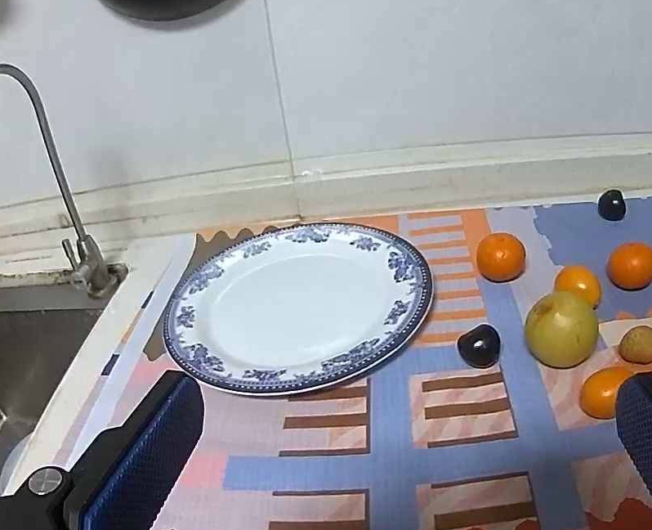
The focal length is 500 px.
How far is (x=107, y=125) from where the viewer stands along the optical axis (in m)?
0.511

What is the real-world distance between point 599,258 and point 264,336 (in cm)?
28.5

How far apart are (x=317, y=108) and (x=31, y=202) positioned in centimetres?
40.1

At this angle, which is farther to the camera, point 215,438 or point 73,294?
point 73,294

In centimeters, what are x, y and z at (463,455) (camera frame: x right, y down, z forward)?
(7.4, 10.8, 26.0)

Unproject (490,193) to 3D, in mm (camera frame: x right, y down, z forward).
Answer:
(170, -74, 497)

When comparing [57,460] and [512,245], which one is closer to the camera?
[57,460]

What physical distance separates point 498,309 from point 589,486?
0.163m

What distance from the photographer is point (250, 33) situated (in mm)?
445

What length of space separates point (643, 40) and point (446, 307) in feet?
1.138

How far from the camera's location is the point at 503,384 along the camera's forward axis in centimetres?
29.7

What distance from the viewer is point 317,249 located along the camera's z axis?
18.19 inches

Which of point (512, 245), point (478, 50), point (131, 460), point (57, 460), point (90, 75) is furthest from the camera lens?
point (90, 75)

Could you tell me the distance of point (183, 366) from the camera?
0.346 m

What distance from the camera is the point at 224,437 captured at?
0.993 ft

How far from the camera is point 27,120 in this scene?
1.689 ft

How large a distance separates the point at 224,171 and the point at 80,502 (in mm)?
487

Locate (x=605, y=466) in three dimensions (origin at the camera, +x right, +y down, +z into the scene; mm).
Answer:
(147, 114, 228)

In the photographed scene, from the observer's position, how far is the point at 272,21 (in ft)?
1.436

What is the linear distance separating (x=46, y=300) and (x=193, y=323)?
0.246 m

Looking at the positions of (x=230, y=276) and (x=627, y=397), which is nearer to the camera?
(x=627, y=397)

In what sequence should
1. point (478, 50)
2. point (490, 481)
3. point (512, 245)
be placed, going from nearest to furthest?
point (490, 481) → point (512, 245) → point (478, 50)

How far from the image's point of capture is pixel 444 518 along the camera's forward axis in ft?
0.754
